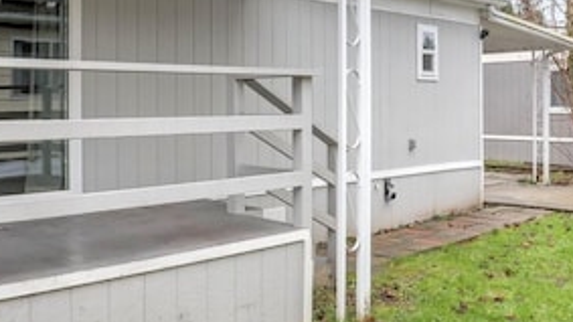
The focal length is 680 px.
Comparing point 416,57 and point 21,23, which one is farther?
point 416,57

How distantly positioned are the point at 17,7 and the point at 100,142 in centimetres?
117

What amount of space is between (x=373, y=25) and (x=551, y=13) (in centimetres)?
635

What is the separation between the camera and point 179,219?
4534 mm

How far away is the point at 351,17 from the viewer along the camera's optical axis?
21.6 feet

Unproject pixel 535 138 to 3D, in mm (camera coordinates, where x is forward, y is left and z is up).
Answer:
(12064, -4104, 414)

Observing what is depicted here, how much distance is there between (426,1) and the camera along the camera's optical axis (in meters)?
8.18

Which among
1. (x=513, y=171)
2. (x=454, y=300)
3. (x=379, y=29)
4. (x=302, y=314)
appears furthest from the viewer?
(x=513, y=171)

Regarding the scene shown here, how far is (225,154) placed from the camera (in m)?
5.97

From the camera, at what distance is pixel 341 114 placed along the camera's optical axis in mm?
4367

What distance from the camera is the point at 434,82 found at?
8476 mm

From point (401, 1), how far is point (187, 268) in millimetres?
5166

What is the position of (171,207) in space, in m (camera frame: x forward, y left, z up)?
(5.07, 0.87, -0.34)

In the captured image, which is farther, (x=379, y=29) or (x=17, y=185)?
(x=379, y=29)

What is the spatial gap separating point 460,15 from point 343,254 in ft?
17.2

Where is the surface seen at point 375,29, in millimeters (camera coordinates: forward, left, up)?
(7487, -946, 1441)

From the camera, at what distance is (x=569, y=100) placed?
12.3 meters

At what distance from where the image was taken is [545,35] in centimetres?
1023

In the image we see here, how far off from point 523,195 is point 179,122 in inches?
312

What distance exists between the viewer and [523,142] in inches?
572

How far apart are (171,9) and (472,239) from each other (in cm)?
390

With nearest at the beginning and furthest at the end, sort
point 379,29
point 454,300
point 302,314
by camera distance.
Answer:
point 302,314
point 454,300
point 379,29

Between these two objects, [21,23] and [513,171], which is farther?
[513,171]
